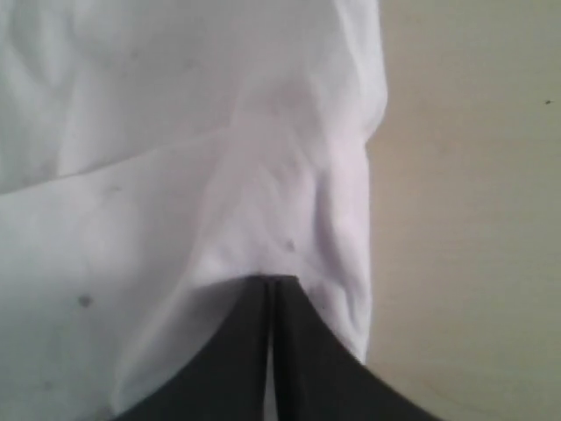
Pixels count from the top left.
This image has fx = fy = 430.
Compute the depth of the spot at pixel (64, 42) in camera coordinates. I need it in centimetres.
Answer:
15.8
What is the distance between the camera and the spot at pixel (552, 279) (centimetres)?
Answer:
12.1
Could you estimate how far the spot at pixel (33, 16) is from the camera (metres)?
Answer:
0.162
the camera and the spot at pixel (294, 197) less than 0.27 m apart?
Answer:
Yes
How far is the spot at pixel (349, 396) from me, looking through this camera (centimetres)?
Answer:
6.6
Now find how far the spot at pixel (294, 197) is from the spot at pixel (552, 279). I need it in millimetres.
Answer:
75
